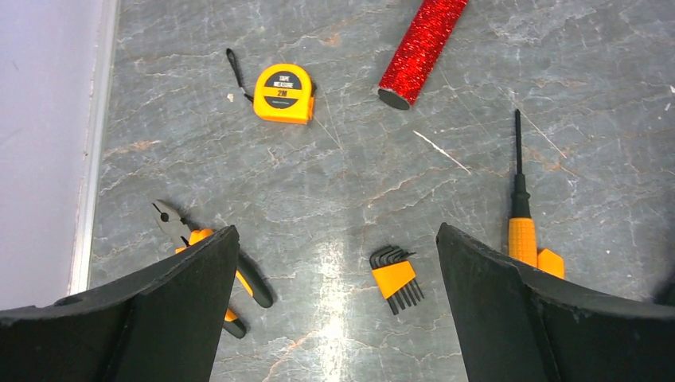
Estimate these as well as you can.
**Which side should the gripper move toward to decrease its distance from the yellow tape measure near (282, 99)?**
Left.

**Moving the gripper 3.8 inches ahead, are its fingertips carried past the yellow tape measure near (282, 99)?**
No.

**Express, in the camera's frame, the shift needed to bring the red glittery cylinder near (420, 48) to the location of the yellow tape measure near (282, 99): left/right, up/down, forward/back. No need to be exact.**
Left: 5 inches / down: 2 inches / forward: 1 inch.

